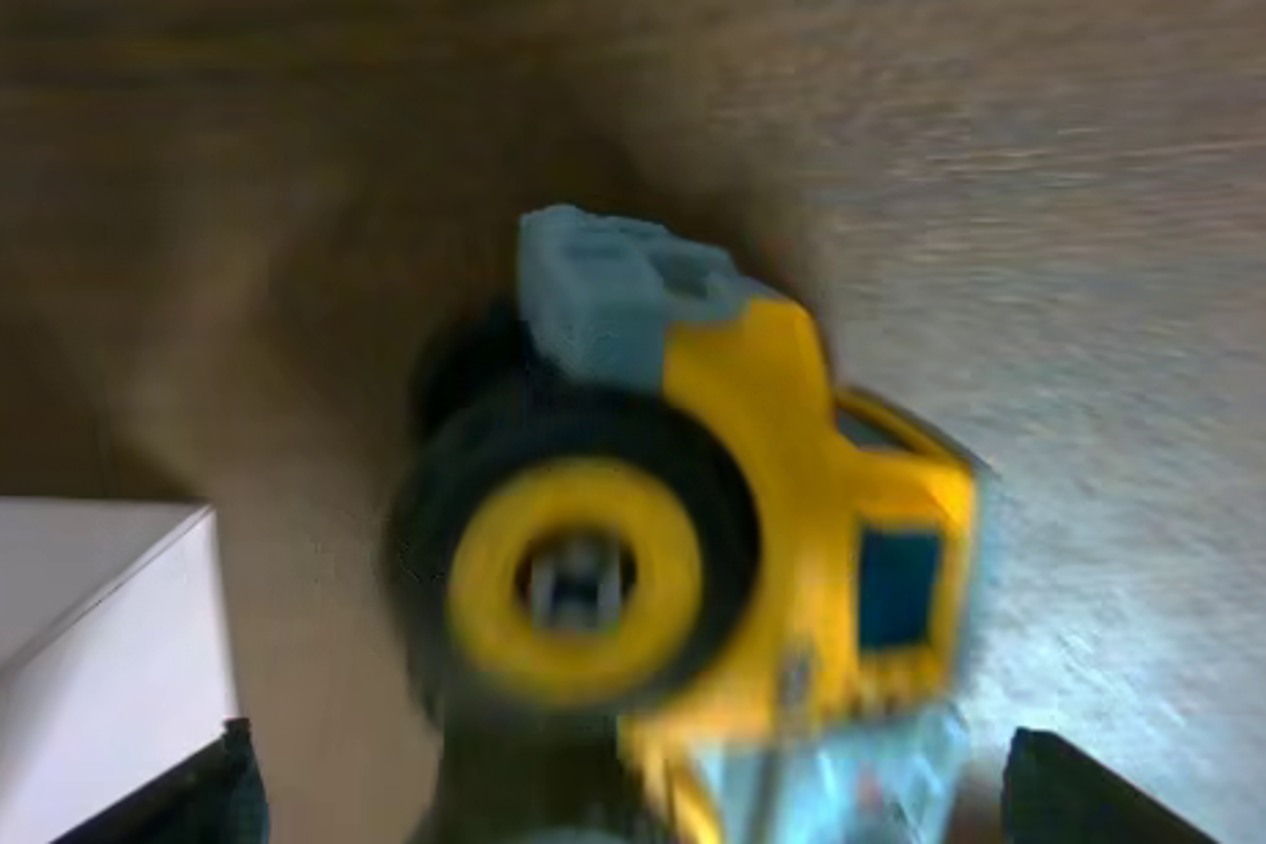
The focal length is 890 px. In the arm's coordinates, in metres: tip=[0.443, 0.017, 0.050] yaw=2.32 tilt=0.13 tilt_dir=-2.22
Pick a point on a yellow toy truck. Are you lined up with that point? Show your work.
Yellow toy truck: at (683, 546)
Going straight down, the gripper lands at: (620, 560)
Gap right in the picture ≈ 0.007 m
Gap up in the picture ≈ 0.028 m
Picture right, in the arm's axes = (cos(yaw), sin(yaw)) = (cos(2.32), sin(2.32)) = (-0.681, 0.732)
Picture up, in the arm's axes = (-sin(yaw), cos(yaw)) = (-0.732, -0.681)
Move = gap right × picture right + gap up × picture up = 0.007 × (-0.681, 0.732) + 0.028 × (-0.732, -0.681) = (-0.025, -0.014) m
New position = tip + move = (0.443, 0.017) + (-0.025, -0.014) = (0.418, 0.003) m
Distance to move = √((-0.025)² + (-0.014)²) = 0.029 m
Lined up (within 0.02 m)? 0.029 ≥ 0.02, so no
